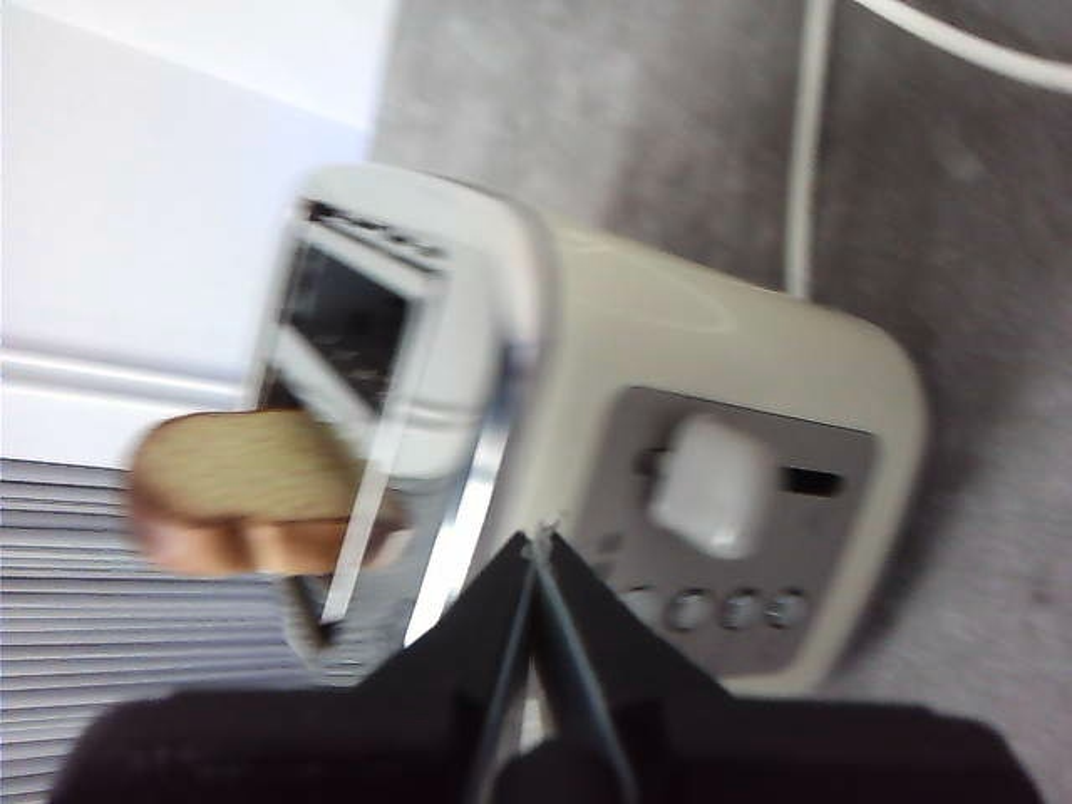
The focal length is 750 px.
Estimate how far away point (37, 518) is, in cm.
75.8
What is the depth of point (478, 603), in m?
0.100
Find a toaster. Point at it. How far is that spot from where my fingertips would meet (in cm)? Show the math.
Where the fingertips would meet: at (549, 545), depth ~ 13.4 cm
Toaster: at (530, 372), depth ~ 16.5 cm
Forward = object depth - fingertip depth = 16.5 - 13.4 = 3.1 cm
Right of the fingertips ~ -0.4 cm
Down from the fingertips ~ -3.2 cm
Total distance = sqrt(forward**2 + right**2 + down**2) = sqrt(3.1**2 + (-0.4)**2 + (-3.2)**2) = 4.5 cm
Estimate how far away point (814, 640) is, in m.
0.247
